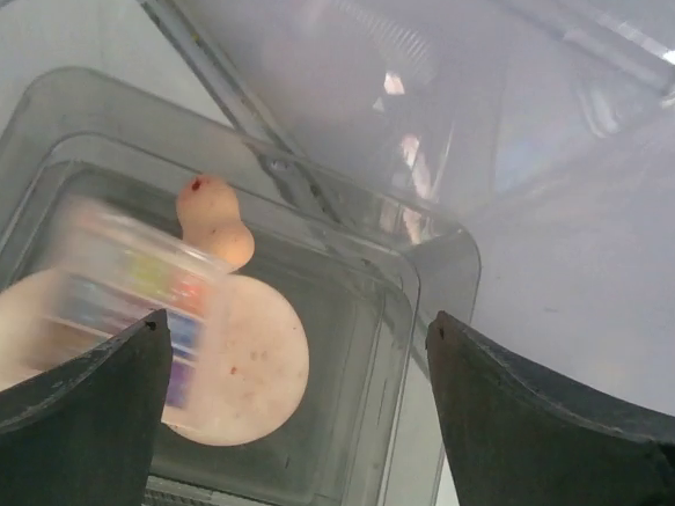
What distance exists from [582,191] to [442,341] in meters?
0.217

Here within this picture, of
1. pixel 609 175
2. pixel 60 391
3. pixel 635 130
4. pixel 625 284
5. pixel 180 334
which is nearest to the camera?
pixel 60 391

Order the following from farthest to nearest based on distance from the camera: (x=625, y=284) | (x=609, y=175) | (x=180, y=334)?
1. (x=625, y=284)
2. (x=609, y=175)
3. (x=180, y=334)

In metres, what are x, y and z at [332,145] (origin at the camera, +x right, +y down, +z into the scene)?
(-0.005, -0.097, 0.453)

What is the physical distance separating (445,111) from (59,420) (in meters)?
0.322

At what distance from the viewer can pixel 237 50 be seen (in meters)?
0.451

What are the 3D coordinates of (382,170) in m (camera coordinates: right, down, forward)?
(0.037, -0.070, 0.430)

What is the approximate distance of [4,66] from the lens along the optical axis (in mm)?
366

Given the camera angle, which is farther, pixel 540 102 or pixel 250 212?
pixel 250 212

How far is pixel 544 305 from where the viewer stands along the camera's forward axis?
0.385m

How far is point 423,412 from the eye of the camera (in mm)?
426

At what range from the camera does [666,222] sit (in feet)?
0.924

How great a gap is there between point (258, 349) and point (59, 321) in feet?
0.318

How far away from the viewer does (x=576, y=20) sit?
257 millimetres

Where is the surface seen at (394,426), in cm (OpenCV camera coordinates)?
(4.6, 14.3, 41.2)

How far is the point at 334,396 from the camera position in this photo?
0.397 meters

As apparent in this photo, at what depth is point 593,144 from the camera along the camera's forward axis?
0.286 meters

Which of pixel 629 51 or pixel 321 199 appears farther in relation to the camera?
pixel 321 199

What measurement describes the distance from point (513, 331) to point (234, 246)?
10.81 inches

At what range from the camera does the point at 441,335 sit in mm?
137

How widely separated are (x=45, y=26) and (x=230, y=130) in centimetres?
16.6

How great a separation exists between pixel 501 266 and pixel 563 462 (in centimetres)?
33.4
